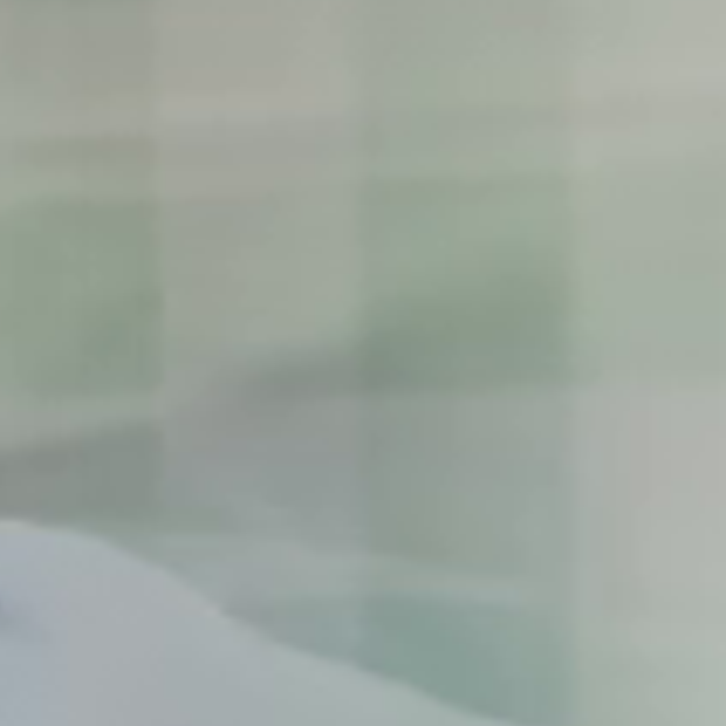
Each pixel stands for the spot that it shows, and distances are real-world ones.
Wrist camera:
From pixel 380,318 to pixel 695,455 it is six centimetres.
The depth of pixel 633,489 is twenty-eight centimetres.
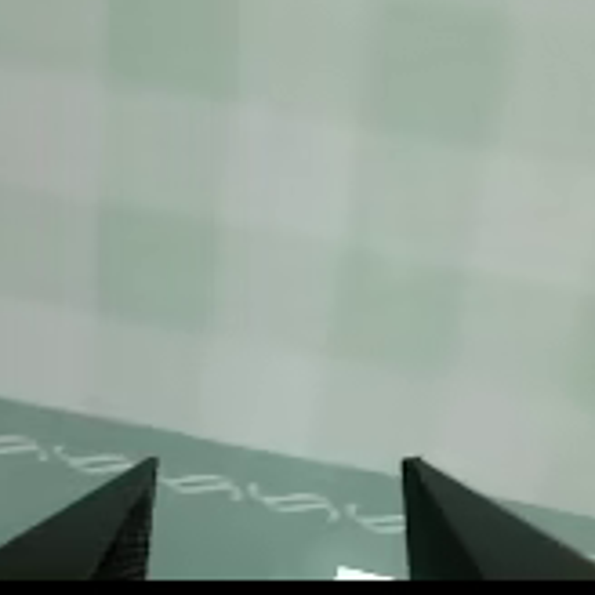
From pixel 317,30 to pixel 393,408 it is thirteen centimetres.
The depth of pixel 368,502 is thirty centimetres.
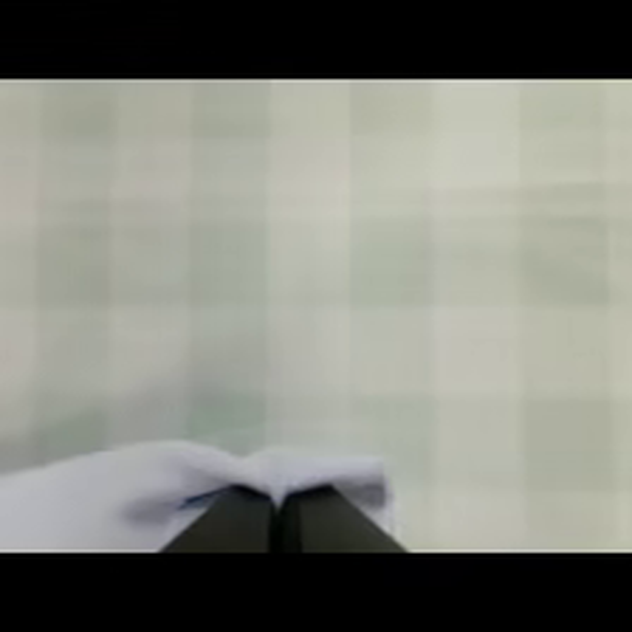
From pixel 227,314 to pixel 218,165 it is eight centimetres.
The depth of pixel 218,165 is thirty-three centimetres.
